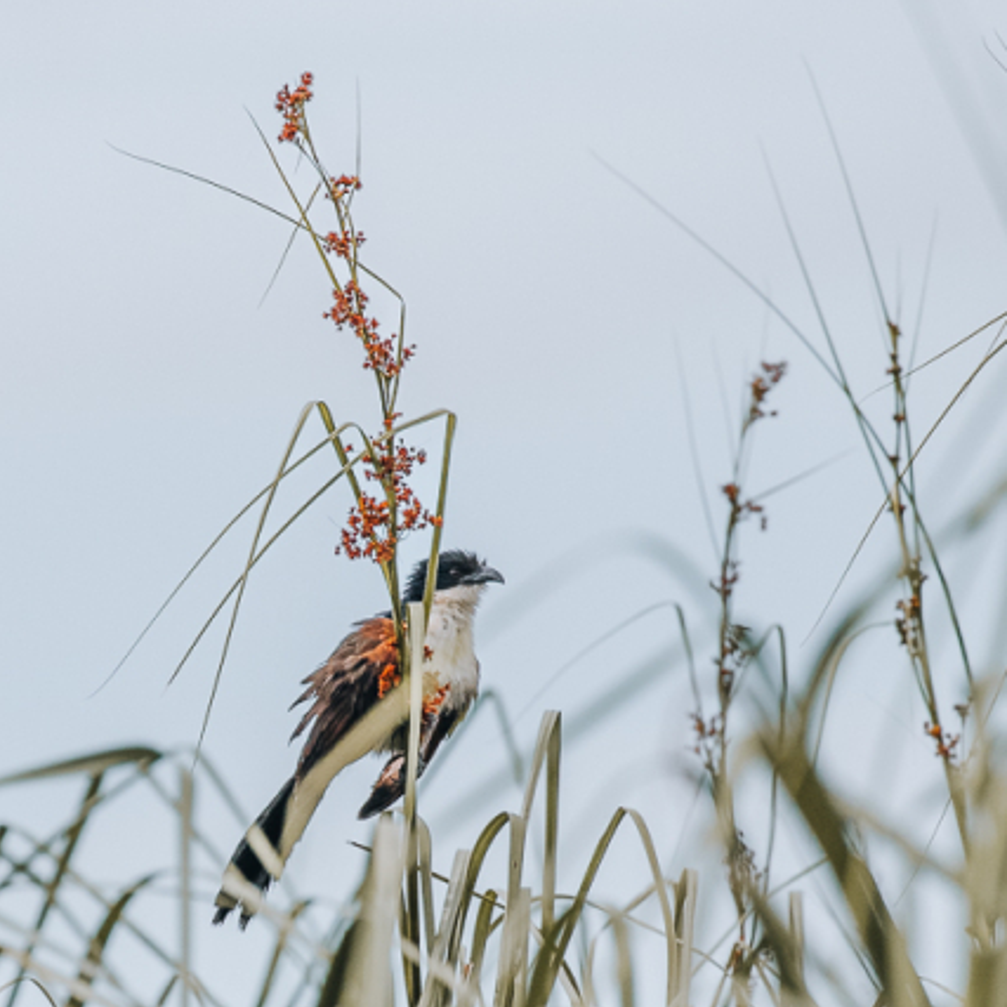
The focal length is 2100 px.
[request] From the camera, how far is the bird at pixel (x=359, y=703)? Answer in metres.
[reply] 1.66 m
